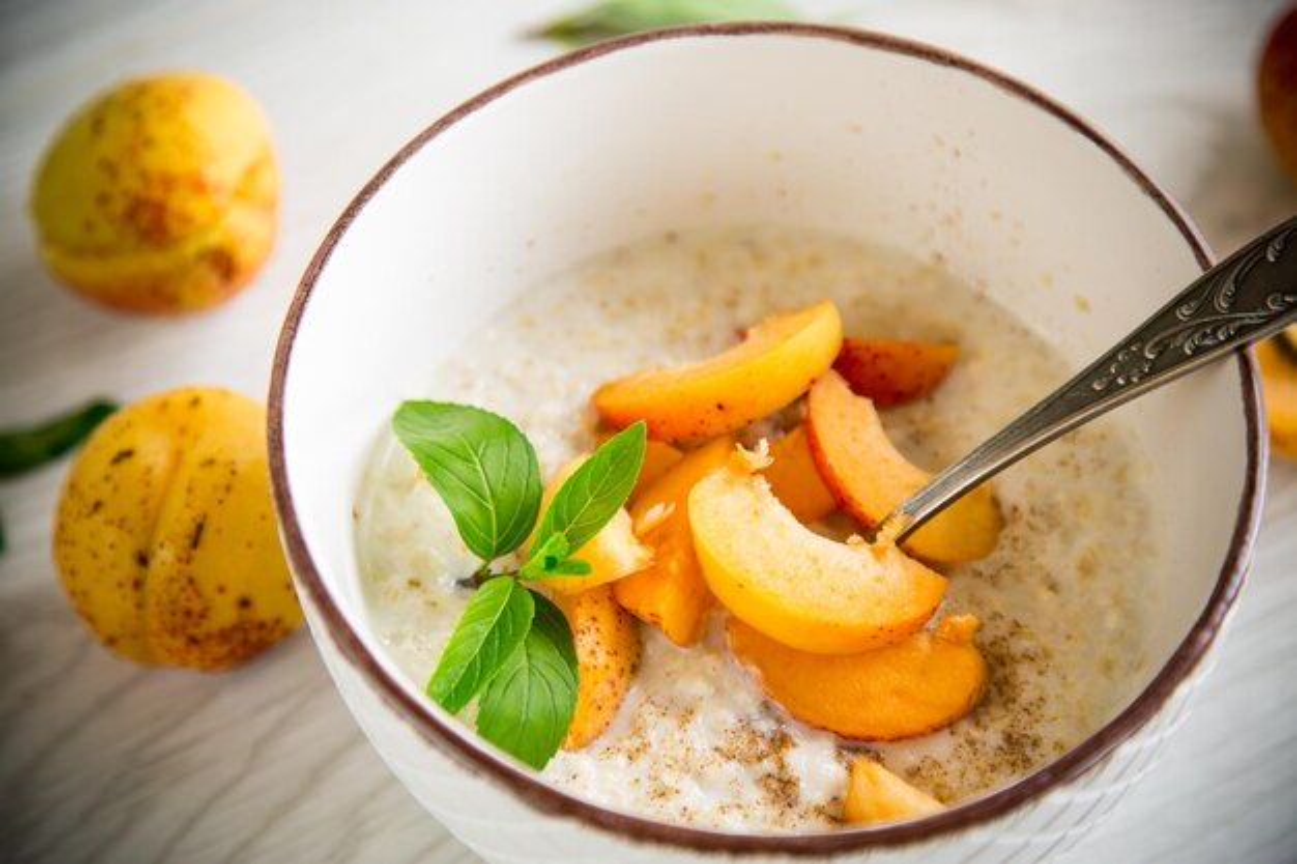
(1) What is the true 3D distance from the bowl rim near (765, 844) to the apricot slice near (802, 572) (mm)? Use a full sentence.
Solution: The Euclidean distance from the bowl rim near (765, 844) to the apricot slice near (802, 572) measures 63 millimeters.
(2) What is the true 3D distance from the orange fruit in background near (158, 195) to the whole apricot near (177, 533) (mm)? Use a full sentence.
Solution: The Euclidean distance from the orange fruit in background near (158, 195) to the whole apricot near (177, 533) measures 81 millimeters.
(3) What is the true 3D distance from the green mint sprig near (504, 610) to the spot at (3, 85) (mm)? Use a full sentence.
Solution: The Euclidean distance from the green mint sprig near (504, 610) to the spot at (3, 85) measures 216 millimeters.
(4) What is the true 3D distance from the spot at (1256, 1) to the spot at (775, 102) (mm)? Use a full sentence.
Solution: The Euclidean distance from the spot at (1256, 1) to the spot at (775, 102) measures 144 millimeters.
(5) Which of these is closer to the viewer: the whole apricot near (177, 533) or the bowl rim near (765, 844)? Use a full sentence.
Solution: The nearer to the camera, of the whole apricot near (177, 533) and the bowl rim near (765, 844), is the bowl rim.
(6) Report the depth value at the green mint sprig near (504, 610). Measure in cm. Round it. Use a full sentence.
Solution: The distance between the lens and the green mint sprig near (504, 610) is 34 centimeters.
